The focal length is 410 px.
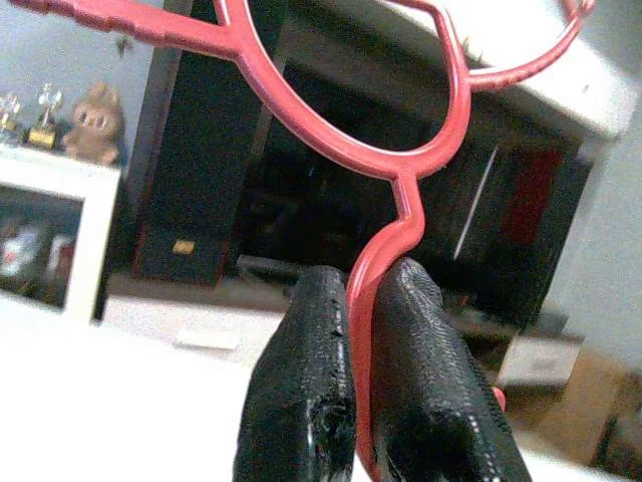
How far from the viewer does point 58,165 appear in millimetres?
953

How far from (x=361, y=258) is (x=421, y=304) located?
0.02 metres

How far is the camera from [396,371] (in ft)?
0.21

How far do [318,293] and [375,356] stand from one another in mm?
16

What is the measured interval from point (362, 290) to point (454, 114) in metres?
0.07

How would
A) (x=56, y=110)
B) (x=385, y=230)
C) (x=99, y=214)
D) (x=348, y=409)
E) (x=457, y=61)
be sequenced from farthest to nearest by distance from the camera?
(x=56, y=110) > (x=99, y=214) > (x=457, y=61) > (x=385, y=230) > (x=348, y=409)

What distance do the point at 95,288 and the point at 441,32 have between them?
1.13 metres

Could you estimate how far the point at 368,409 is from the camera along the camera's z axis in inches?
2.97

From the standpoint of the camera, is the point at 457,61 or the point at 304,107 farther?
the point at 457,61

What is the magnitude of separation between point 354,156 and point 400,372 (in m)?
0.05

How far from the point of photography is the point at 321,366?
2.42 inches

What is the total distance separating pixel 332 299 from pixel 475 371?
2.7cm

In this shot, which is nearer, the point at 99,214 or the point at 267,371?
the point at 267,371

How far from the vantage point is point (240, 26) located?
9.8cm

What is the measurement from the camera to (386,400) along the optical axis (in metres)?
0.07

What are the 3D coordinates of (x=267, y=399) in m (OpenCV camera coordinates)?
(-0.008, 0.025, 0.061)

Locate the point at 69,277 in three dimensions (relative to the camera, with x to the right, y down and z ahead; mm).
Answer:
(-678, 111, 1077)

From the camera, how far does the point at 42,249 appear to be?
41.58 inches

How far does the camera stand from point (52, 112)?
1212mm

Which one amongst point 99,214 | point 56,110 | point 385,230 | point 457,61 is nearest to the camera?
point 385,230

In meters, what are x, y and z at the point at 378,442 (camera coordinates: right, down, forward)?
(0.009, 0.034, 0.067)

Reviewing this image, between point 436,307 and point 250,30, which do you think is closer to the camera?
point 436,307

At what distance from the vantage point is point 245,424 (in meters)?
0.06
